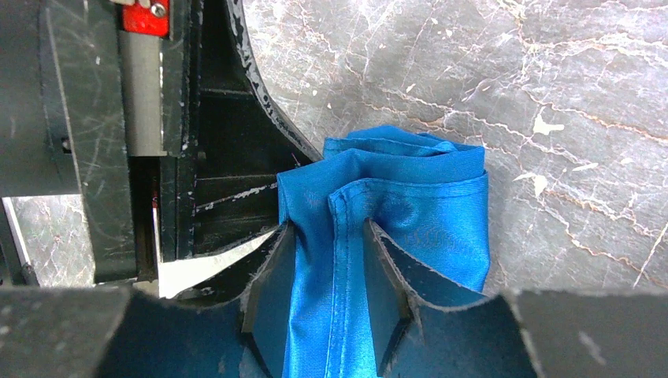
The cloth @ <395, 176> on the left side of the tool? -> no
